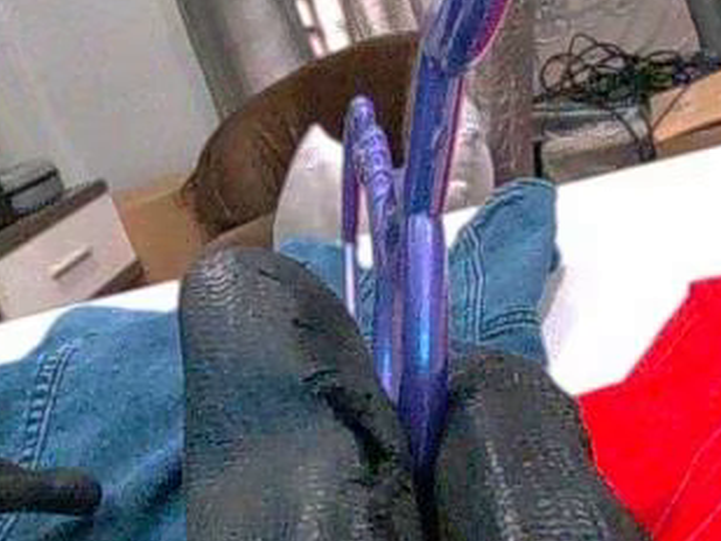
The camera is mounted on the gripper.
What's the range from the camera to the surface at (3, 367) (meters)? Approx. 0.440 m
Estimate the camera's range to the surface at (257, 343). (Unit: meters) Approx. 0.078 m
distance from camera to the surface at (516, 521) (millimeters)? Approx. 66 mm
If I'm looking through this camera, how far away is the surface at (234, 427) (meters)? Approx. 0.072 m
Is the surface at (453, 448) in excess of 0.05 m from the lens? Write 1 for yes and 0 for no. 1
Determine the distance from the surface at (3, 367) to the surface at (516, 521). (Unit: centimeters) Approx. 41.7 cm
